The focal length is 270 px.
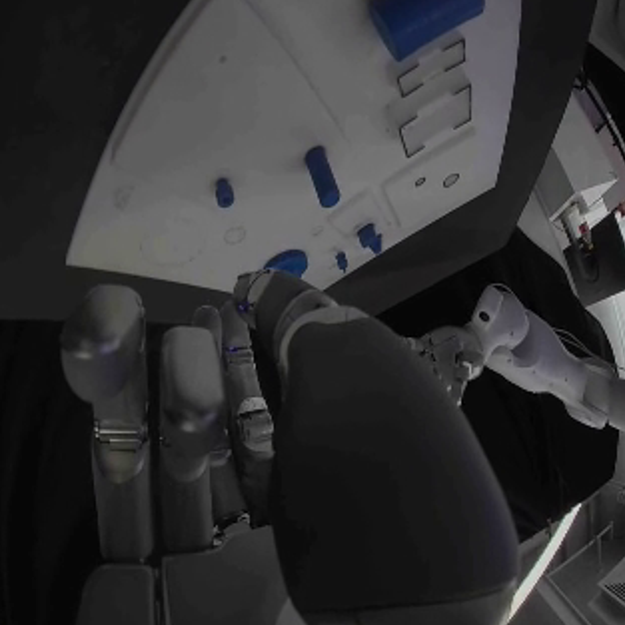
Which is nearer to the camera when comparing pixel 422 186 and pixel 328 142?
pixel 328 142

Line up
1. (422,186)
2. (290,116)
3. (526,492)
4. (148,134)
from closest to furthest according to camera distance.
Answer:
(148,134)
(290,116)
(422,186)
(526,492)

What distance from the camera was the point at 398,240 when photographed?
1.371ft

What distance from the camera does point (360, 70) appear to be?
162 millimetres

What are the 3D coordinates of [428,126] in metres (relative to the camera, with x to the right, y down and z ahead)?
(0.096, -0.126, 0.199)

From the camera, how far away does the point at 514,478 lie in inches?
39.13

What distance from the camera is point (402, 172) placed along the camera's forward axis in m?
0.27

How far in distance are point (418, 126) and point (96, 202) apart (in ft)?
0.82

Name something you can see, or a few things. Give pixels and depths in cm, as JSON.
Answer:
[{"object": "board", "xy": [226, 108], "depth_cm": 14.0}]

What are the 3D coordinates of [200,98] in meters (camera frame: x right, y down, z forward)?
(-0.059, -0.097, 0.127)

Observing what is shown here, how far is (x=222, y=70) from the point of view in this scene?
0.12 m

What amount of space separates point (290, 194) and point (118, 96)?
0.15 metres

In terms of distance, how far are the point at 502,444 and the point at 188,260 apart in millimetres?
1388

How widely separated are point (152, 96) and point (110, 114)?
1.50 inches

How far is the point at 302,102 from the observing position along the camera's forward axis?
0.16 meters

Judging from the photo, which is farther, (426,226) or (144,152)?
(426,226)

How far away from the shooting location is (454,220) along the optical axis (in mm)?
422

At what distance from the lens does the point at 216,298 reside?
36.2 centimetres
